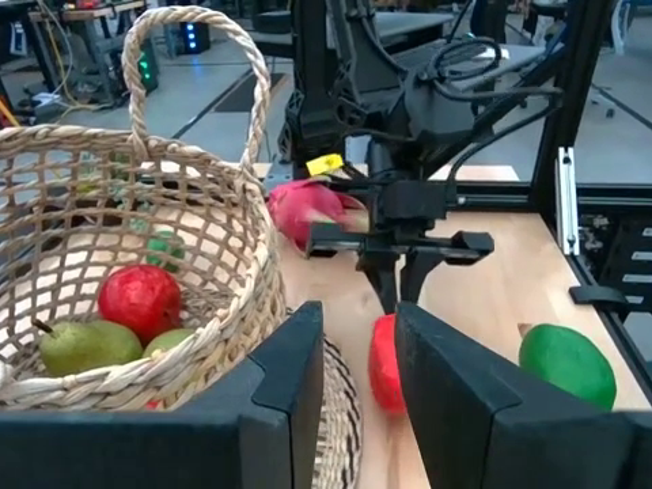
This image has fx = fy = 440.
point (640, 154) distance from lens = 288.6 cm
depth at point (395, 174) = 43.6 cm
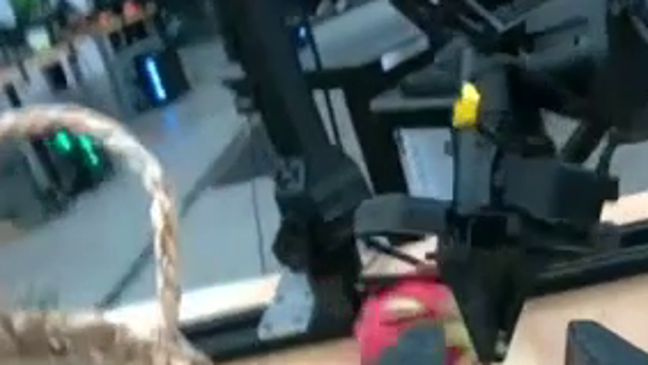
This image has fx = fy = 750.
point (384, 99) distance from lens = 126.4 cm
depth at point (518, 86) = 44.8 cm
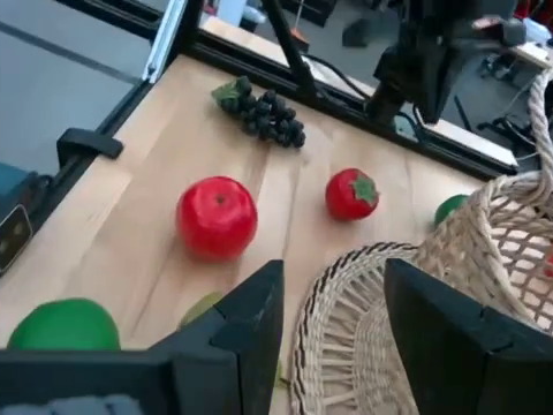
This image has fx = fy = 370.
point (433, 45) distance from lens = 34.4 cm
depth at point (235, 322) = 6.8 cm
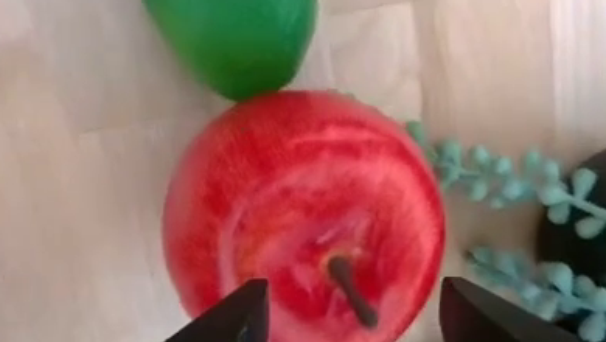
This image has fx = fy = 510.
point (389, 86) distance from lens = 19.1 cm
depth at point (389, 209) = 12.4 cm
